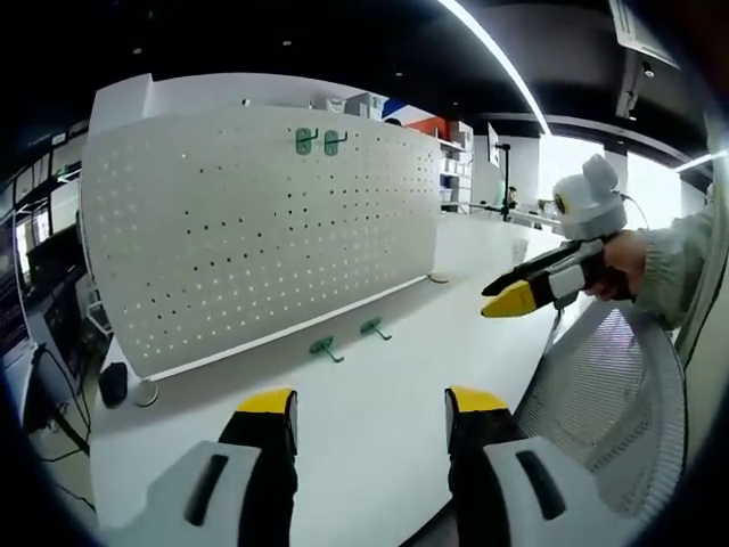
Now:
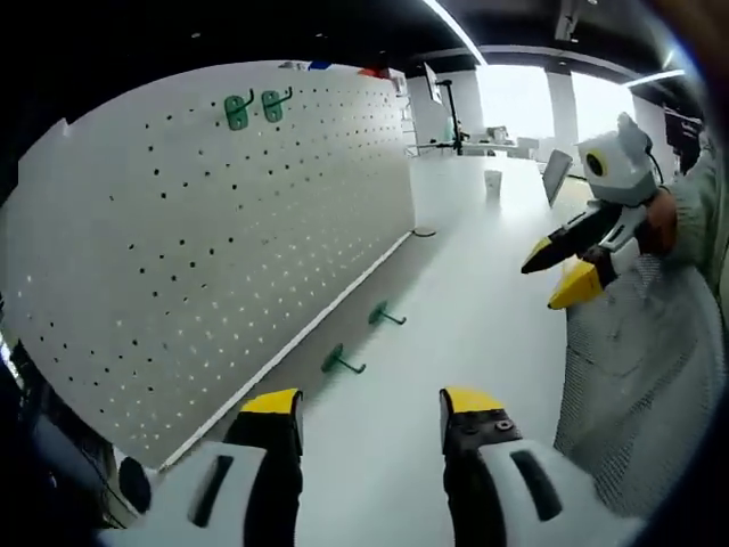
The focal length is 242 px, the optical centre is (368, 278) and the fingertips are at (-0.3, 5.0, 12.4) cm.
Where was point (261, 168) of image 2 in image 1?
[312, 188]
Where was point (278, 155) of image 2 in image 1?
[328, 181]
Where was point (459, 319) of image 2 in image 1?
[436, 348]
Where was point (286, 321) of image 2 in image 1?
[296, 309]
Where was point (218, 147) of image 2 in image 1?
[284, 163]
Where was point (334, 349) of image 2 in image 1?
[324, 338]
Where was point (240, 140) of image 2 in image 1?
[302, 163]
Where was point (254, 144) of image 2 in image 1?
[311, 168]
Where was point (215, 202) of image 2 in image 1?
[269, 203]
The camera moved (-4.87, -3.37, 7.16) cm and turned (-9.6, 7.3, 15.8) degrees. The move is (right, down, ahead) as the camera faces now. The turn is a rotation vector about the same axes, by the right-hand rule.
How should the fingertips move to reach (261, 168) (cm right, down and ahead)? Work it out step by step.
Same point in image 1: (312, 188)
Lens distortion: too large to triangulate
Depth ≈ 23.8 cm
Right of the camera ≈ -12.4 cm
Down from the camera ≈ -12.8 cm
Offset = (right, down, depth) − fingertips = (-12.4, -12.8, 23.8) − (-0.3, 5.0, 12.4) = (-12.1, -17.8, 11.4) cm
Would the fingertips close on that exact spot? no
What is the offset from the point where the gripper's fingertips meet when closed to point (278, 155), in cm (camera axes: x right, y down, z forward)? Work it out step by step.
Same point in image 1: (328, 181)
Lens distortion: too large to triangulate
Depth ≈ 25.2 cm
Right of the camera ≈ -11.0 cm
Down from the camera ≈ -15.0 cm
Offset = (right, down, depth) − fingertips = (-11.0, -15.0, 25.2) − (-0.3, 5.0, 12.4) = (-10.7, -20.0, 12.8) cm
Would the fingertips close on that exact spot? no
